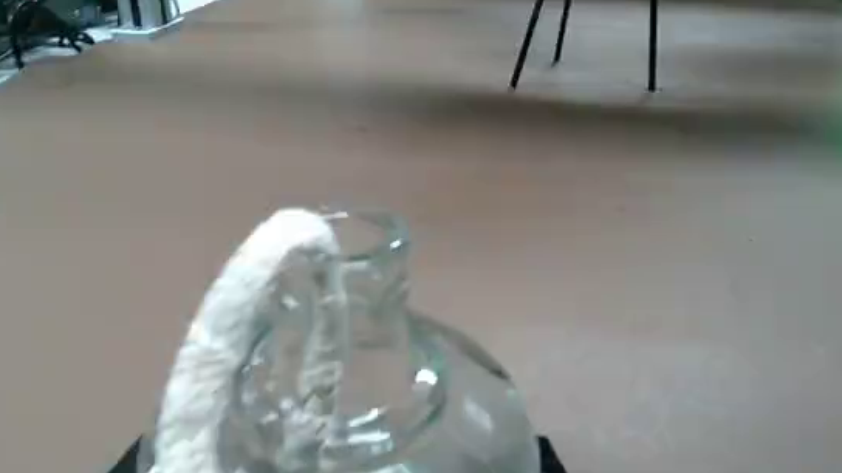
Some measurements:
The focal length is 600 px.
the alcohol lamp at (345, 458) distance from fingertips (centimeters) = 5
